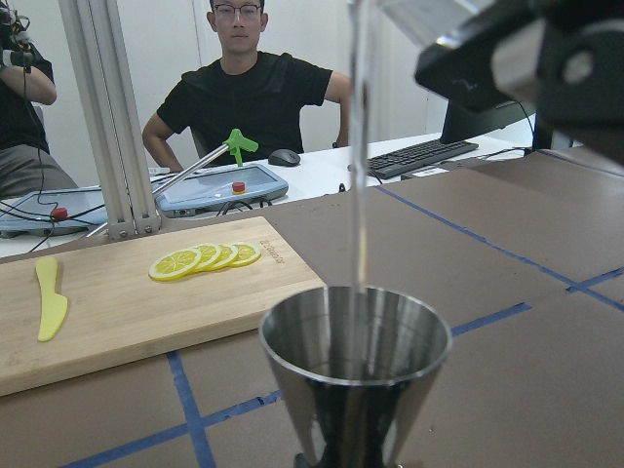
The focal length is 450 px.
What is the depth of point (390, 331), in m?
0.137
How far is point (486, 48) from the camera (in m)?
0.091
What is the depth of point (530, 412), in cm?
31.8
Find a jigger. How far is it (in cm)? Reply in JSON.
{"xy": [358, 399], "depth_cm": 10.2}
